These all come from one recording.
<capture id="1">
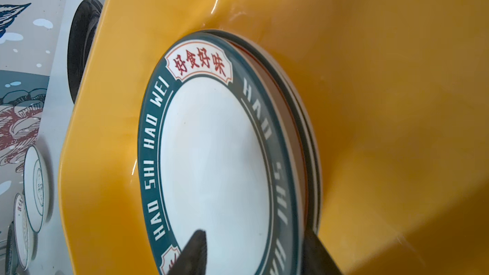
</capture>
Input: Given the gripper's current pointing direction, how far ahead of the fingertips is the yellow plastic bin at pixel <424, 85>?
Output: 3.9 centimetres
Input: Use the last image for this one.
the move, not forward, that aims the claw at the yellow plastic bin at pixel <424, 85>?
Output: Right: 8.2 centimetres; up: 4.8 centimetres
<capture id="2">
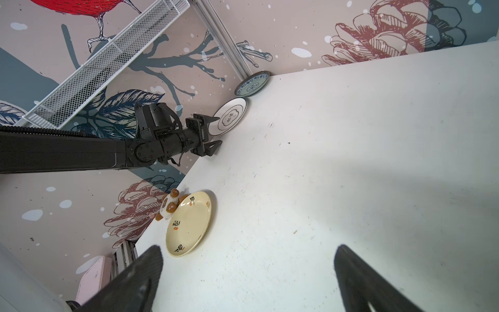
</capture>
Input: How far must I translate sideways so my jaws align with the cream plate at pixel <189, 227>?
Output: Left: 14.7 centimetres
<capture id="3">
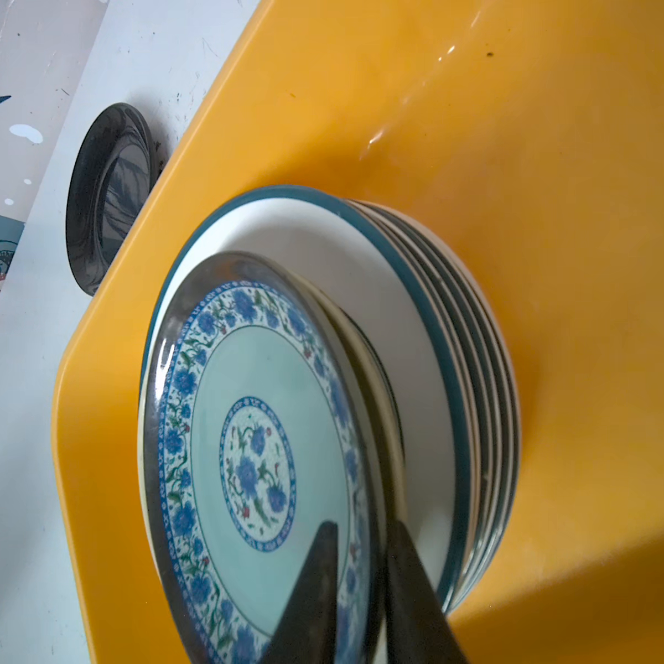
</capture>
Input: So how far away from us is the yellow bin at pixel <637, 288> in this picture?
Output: 12.6 centimetres
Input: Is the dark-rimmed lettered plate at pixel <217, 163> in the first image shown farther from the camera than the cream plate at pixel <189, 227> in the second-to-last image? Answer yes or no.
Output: No
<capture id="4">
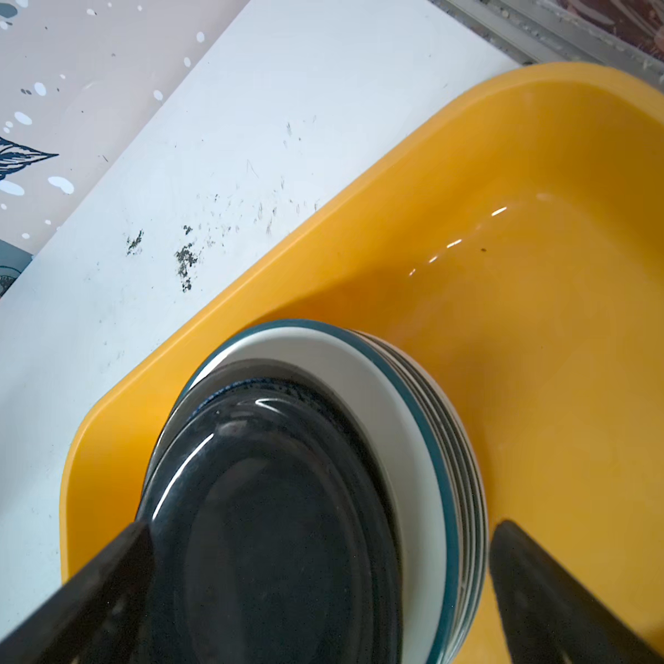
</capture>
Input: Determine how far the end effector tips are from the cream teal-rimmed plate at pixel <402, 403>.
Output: 7.4 centimetres
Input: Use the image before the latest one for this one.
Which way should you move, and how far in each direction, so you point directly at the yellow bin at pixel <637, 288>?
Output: Right: 9.6 centimetres; up: 4.1 centimetres
